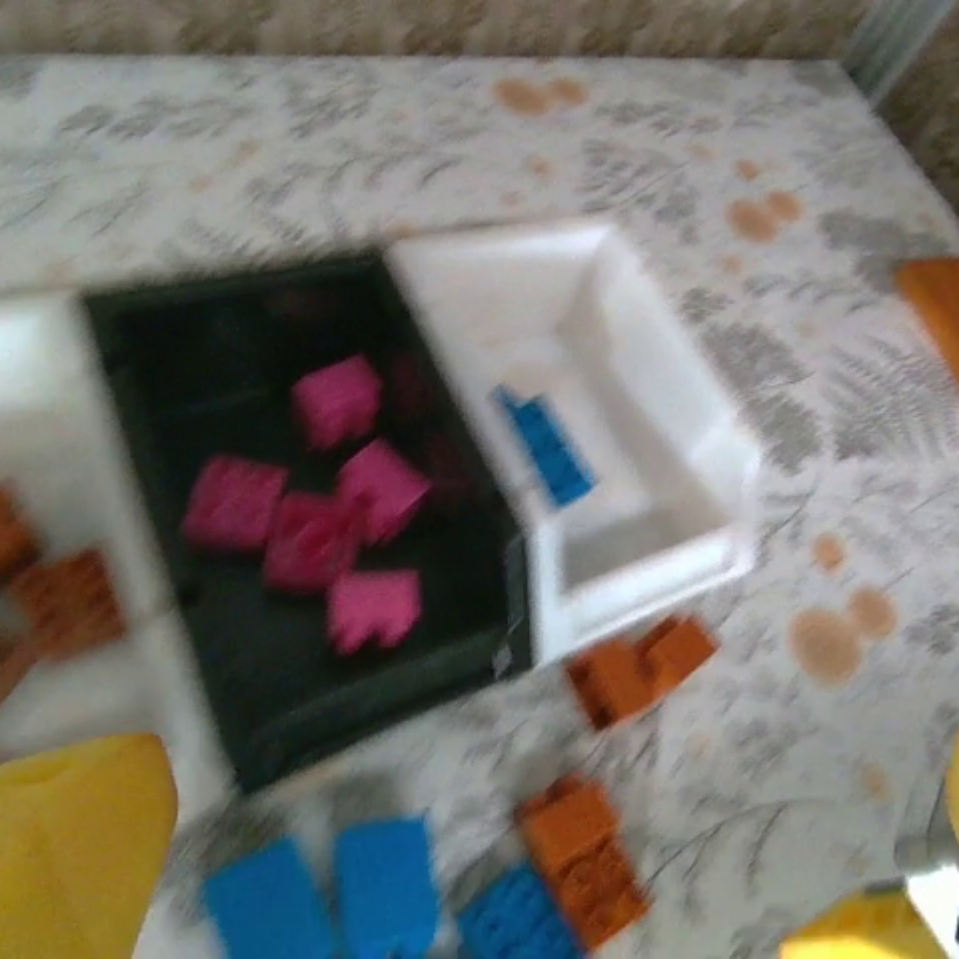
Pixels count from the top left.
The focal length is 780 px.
Prompt: The white container at (548, 310) stays where it is. Does the blue lego at (388, 900) need to be moved left or right to reach it?
Response: Right.

Prompt: What vertical direction in the picture is the magenta brick at (238, 490) from the blue lego at (388, 900), up or down?
Response: Up.

Prompt: Which way must the magenta brick at (238, 490) move to reach the blue lego at (388, 900), left or right?
Response: Right.

Prompt: Is the blue lego at (388, 900) farther from or closer to the camera than the white container at (548, 310)? State which.
Response: Closer.

Prompt: in the photo, does the blue lego at (388, 900) have to go down or up to get to the black tray at (206, 354)?
Response: Up.

Prompt: With fingers that open to 84 millimeters, is the black tray at (206, 354) narrow enough for the gripper to close around it?
Response: No.

